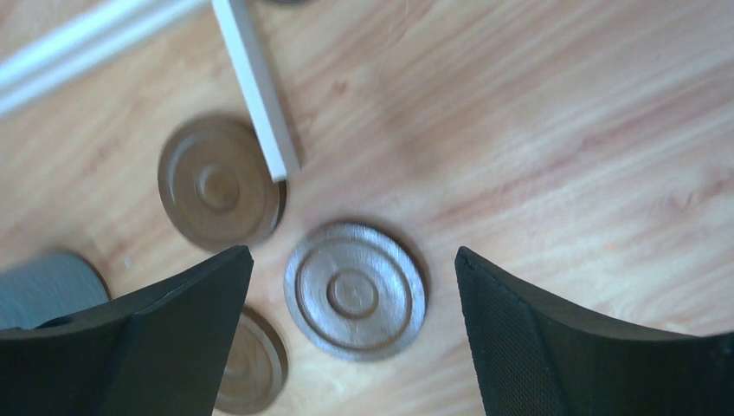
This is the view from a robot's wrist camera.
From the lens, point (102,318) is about 75 mm away.
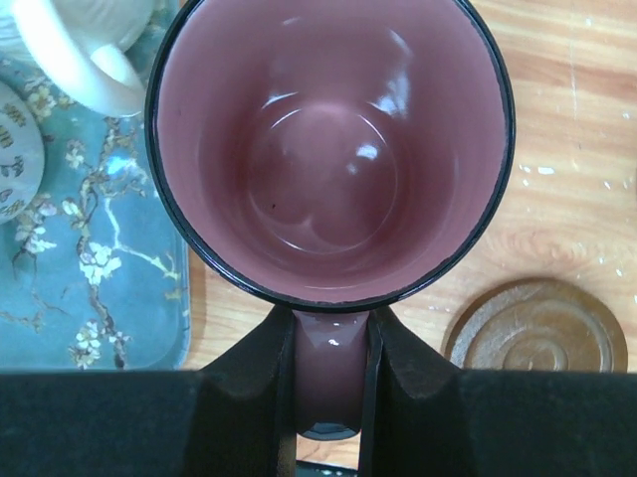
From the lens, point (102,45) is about 213 mm away.
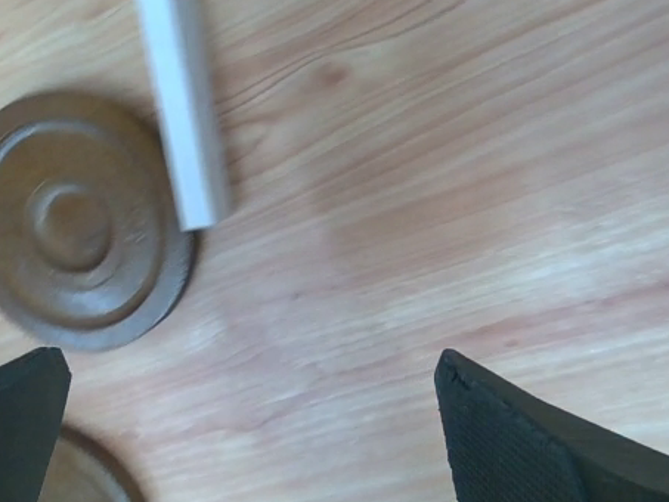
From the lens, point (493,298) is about 243 mm away.
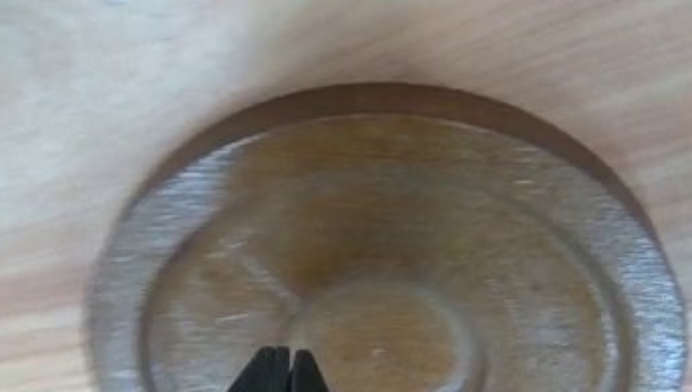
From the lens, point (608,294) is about 151 mm away.
